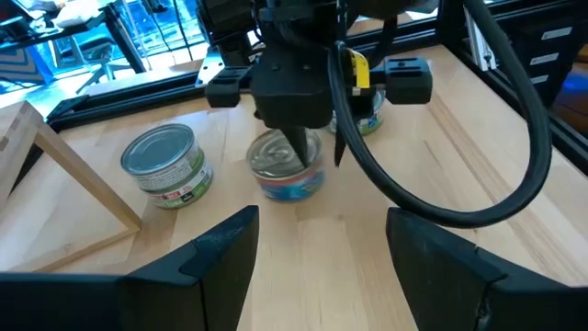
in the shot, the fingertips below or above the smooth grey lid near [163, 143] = Below
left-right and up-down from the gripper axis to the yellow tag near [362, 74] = Right: 3.1 cm / up: 4.7 cm
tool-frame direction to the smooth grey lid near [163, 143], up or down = Down
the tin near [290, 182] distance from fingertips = 19.3 cm
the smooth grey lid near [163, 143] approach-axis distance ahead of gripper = 23.3 cm
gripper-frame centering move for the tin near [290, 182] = Left: 1.7 cm / down: 6.1 cm
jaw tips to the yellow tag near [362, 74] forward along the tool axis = 10.1 cm
